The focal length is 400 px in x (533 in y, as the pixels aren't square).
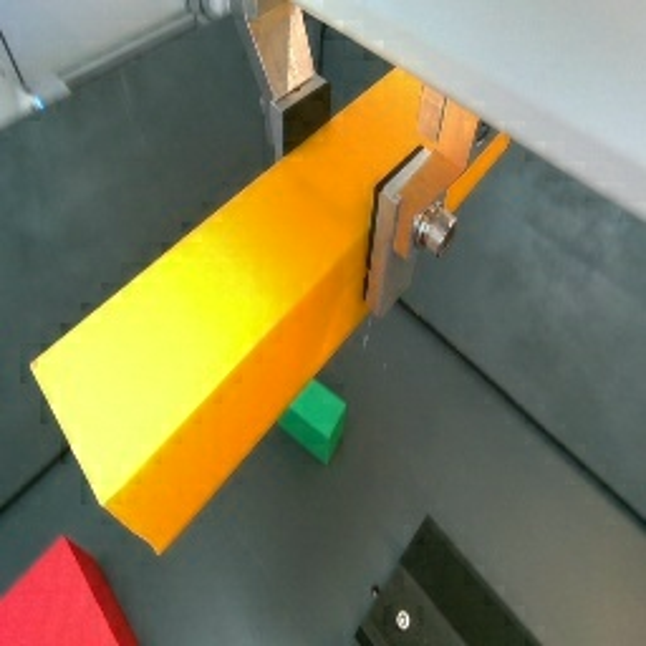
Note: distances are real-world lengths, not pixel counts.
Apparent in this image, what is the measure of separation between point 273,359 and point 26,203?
0.34 meters

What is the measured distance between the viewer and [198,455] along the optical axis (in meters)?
0.11

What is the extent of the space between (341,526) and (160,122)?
1.146 ft

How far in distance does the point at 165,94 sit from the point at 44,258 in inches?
6.68

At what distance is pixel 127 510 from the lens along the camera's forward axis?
0.316 feet

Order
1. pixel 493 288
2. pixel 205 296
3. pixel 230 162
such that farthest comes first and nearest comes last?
1. pixel 230 162
2. pixel 493 288
3. pixel 205 296

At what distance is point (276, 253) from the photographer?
126mm

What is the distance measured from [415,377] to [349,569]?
163mm

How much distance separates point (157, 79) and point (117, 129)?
0.193ft

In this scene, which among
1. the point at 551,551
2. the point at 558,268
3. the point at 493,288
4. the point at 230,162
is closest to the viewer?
the point at 551,551

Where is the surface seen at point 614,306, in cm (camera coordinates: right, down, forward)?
(26.8, -1.3, 35.1)

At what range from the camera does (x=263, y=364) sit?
4.61 inches

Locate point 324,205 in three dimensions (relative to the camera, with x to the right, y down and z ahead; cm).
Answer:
(0.3, -3.1, 13.6)

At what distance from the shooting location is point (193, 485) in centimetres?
11.7

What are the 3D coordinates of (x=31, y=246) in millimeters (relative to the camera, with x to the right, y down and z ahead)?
(-254, -54, 350)

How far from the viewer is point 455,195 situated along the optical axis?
17.8cm

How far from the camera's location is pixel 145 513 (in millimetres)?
103

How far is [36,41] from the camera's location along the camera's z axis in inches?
26.75

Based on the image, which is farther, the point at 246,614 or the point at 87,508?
the point at 87,508

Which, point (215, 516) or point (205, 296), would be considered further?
point (215, 516)

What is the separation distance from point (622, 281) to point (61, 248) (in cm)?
50.6

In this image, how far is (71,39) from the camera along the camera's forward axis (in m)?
0.71
